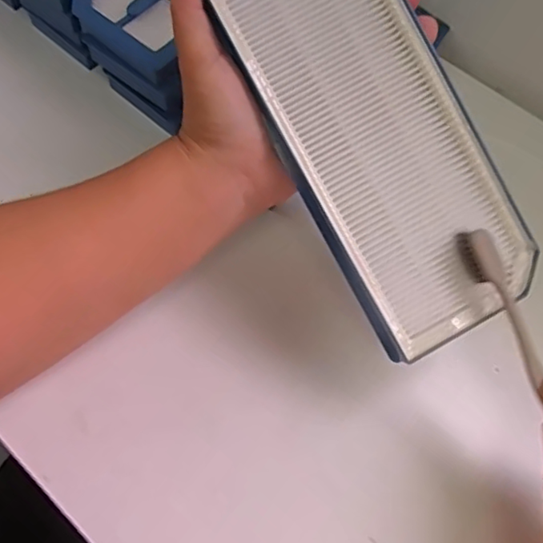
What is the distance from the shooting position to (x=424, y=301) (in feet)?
0.913

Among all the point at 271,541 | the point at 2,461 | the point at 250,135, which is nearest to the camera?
the point at 250,135

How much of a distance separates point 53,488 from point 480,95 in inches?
21.43

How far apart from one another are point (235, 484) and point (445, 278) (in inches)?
5.97

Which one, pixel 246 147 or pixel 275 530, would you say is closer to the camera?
pixel 246 147

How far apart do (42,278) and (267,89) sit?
13.4 centimetres

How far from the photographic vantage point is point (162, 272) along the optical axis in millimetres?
284

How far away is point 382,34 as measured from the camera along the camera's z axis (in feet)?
0.899

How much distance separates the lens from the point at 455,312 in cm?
28.0

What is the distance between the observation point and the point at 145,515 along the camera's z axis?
0.970 feet

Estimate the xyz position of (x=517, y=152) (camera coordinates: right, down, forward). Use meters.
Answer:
(0.262, -0.128, 0.618)

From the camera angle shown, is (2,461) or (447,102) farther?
(2,461)

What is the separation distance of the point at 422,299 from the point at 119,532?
0.618 ft

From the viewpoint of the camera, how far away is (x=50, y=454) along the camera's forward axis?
0.980 feet

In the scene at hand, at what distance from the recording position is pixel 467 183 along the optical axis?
0.279 metres

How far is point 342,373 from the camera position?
0.327 meters

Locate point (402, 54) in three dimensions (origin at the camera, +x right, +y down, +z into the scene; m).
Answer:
(0.063, -0.105, 0.274)

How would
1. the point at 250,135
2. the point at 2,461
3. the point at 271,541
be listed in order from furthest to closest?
the point at 2,461 > the point at 271,541 > the point at 250,135

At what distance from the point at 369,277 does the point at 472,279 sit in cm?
4.9

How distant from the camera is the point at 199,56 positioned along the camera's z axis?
254 mm

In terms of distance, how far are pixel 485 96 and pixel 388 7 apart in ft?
1.255

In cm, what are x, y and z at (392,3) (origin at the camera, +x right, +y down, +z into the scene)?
(5.8, -12.8, 26.8)

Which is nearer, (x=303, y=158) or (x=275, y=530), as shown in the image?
(x=303, y=158)
